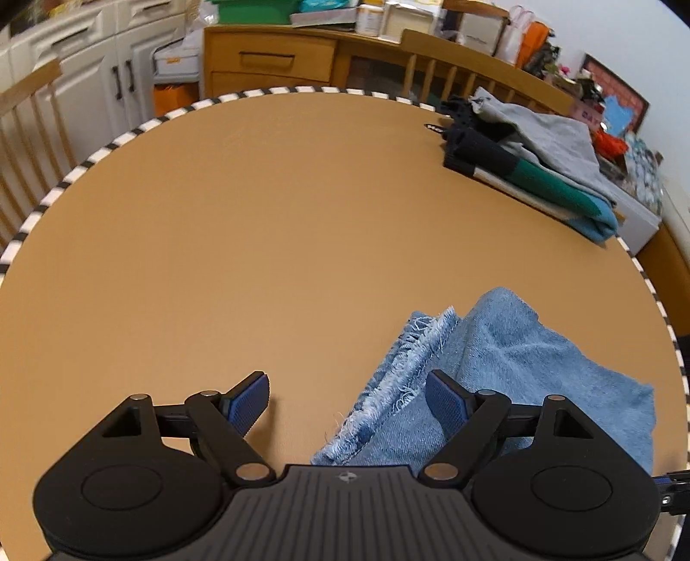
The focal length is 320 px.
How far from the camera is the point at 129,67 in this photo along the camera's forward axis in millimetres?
719

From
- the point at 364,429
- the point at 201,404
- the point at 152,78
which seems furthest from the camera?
the point at 152,78

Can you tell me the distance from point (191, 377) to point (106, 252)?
0.140m

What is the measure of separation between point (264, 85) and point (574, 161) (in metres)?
0.859

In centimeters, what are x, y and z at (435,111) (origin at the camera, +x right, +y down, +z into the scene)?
(15.6, -34.2, 49.4)

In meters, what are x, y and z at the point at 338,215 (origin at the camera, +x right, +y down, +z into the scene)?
(-0.008, -0.074, 0.272)

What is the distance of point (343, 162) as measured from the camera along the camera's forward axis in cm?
32.6

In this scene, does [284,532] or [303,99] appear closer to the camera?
[284,532]

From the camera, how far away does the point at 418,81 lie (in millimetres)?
703

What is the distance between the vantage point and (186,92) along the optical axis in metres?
0.862

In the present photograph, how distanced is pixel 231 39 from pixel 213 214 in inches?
33.47

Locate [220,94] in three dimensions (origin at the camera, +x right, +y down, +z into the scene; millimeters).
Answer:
(-412, -669, 830)

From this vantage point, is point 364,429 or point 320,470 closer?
point 320,470

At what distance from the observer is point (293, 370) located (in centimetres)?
18.7

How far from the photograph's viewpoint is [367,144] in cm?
36.0

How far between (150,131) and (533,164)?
0.497 metres

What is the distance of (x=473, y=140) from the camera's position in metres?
0.349

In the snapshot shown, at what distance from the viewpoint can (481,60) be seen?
1.969 feet

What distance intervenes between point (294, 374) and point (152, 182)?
0.243 metres

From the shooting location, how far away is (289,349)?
195mm

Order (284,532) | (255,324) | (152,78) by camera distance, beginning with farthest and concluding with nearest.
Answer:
1. (152,78)
2. (255,324)
3. (284,532)

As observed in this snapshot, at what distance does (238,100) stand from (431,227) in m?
0.353

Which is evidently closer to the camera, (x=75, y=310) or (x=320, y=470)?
(x=320, y=470)
